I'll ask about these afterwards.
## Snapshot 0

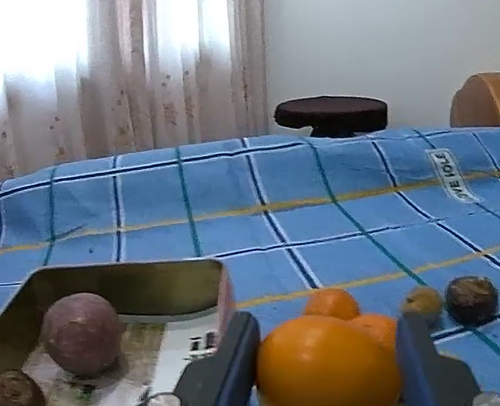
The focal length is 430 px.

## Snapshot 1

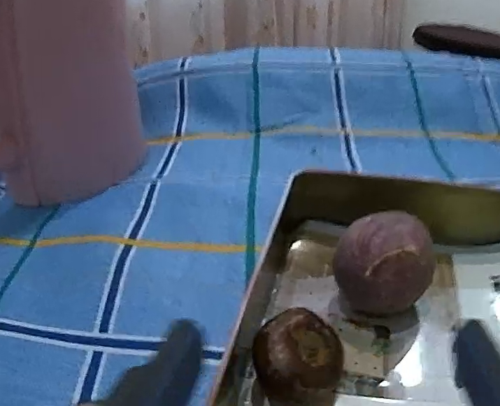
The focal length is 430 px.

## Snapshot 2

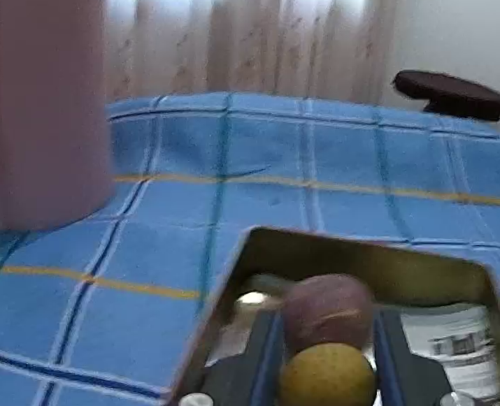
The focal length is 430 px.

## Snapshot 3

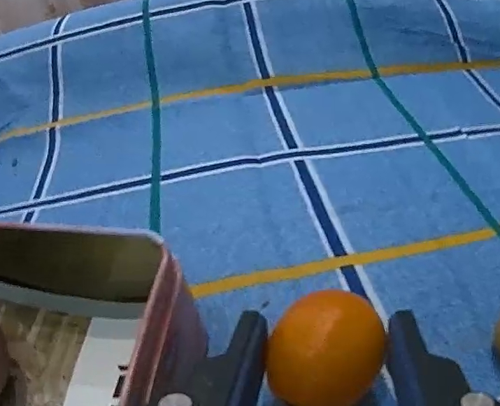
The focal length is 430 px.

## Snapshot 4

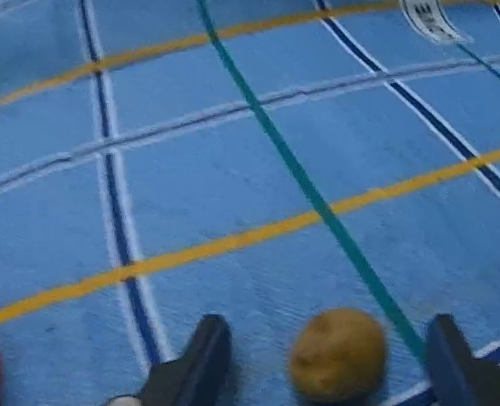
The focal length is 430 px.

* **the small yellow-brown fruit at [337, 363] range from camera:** 10.6 centimeters.
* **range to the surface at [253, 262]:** 15.2 centimeters.
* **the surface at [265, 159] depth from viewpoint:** 18.7 centimeters.
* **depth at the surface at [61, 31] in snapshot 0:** 123.1 centimeters.
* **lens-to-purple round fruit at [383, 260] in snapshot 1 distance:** 17.6 centimeters.
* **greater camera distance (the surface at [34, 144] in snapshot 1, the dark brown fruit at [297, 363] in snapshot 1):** The surface at [34, 144] in snapshot 1.
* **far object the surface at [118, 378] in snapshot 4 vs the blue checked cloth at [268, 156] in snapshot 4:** The blue checked cloth at [268, 156] in snapshot 4.
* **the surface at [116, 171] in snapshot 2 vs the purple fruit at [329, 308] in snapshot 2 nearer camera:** The purple fruit at [329, 308] in snapshot 2.
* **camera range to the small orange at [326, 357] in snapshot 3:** 10.7 centimeters.
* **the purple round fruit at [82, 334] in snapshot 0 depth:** 22.4 centimeters.
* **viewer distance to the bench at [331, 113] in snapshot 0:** 209.3 centimeters.
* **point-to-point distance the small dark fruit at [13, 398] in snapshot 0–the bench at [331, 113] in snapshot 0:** 205.3 centimeters.
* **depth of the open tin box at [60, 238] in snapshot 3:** 14.3 centimeters.
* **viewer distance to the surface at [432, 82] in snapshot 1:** 38.8 centimeters.
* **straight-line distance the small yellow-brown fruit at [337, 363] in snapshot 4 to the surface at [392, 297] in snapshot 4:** 4.1 centimeters.
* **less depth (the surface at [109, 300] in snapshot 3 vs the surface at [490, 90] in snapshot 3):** The surface at [109, 300] in snapshot 3.
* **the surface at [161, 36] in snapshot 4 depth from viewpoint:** 26.0 centimeters.
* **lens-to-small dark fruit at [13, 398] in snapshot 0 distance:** 19.1 centimeters.
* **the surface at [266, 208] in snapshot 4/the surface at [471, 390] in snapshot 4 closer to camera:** The surface at [471, 390] in snapshot 4.
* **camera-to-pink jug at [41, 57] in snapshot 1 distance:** 26.8 centimeters.
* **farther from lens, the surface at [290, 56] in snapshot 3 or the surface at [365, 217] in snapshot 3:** The surface at [290, 56] in snapshot 3.
